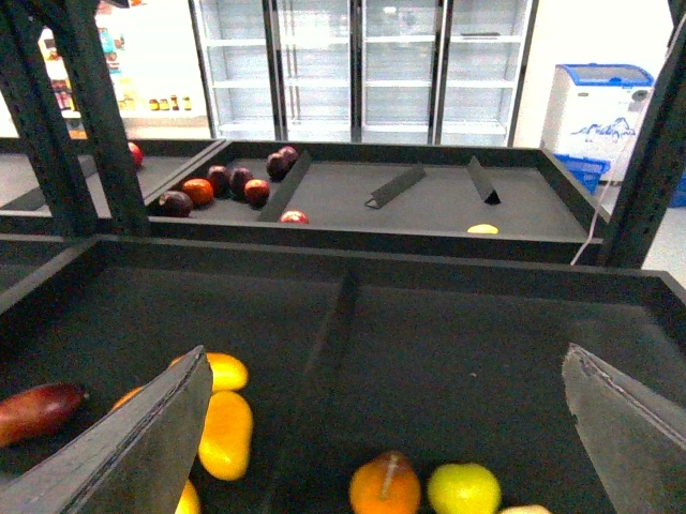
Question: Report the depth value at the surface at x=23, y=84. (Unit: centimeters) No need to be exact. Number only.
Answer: 79

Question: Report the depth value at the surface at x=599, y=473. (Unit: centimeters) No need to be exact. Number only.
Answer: 9

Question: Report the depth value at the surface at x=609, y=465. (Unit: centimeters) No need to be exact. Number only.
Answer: 8

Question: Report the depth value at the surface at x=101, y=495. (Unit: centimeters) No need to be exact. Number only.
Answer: 6

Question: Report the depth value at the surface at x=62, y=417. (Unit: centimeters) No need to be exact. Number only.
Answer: 54

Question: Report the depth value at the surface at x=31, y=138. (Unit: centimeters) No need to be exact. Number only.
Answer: 84

